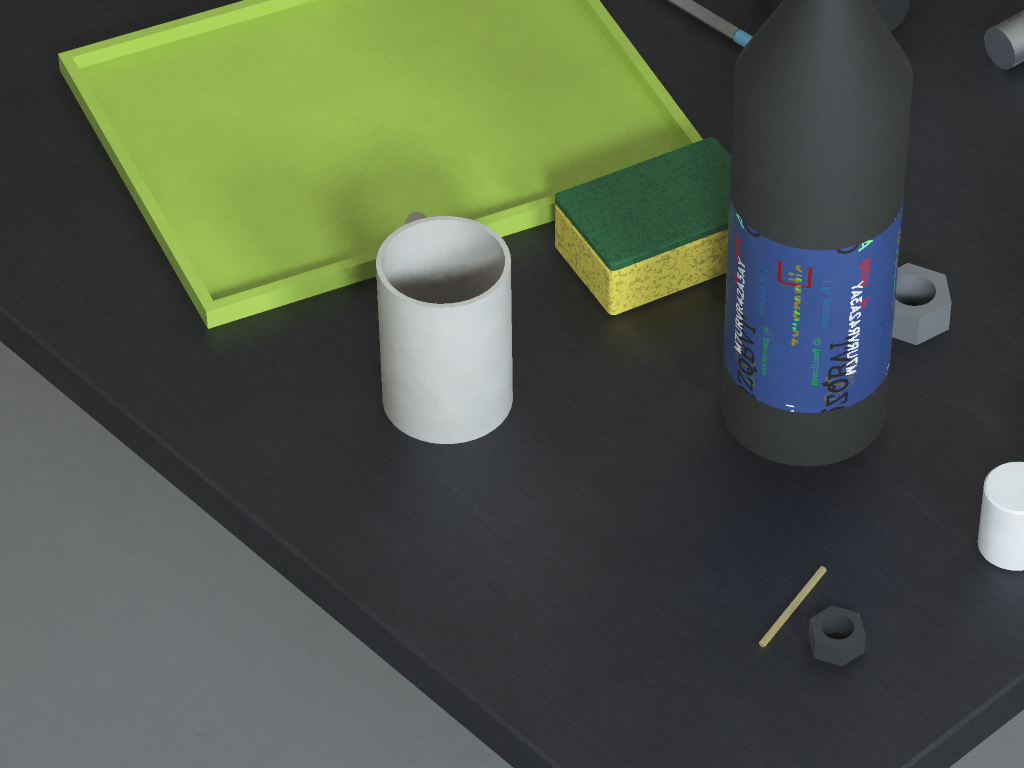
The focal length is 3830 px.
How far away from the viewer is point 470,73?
2247 millimetres

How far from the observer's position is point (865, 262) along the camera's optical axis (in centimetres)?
192.6

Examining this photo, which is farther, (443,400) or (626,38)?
(626,38)

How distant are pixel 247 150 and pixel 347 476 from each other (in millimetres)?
266

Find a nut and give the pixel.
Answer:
(926, 314)

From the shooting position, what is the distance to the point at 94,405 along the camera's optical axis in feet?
6.83

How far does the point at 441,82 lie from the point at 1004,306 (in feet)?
1.20

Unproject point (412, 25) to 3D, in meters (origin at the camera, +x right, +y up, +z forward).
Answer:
(-0.059, 0.213, 2.279)

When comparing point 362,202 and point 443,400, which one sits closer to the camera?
point 443,400

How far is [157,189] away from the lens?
7.143ft

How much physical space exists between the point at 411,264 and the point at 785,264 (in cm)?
21.7

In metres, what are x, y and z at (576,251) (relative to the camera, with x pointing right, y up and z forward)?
(0.036, 0.073, 2.114)

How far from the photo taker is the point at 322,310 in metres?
2.11

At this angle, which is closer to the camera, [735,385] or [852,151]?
[852,151]

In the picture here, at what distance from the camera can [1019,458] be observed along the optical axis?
2023 mm

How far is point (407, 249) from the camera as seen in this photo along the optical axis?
79.45 inches

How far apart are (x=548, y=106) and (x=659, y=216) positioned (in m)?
0.15

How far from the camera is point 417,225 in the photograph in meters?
2.01
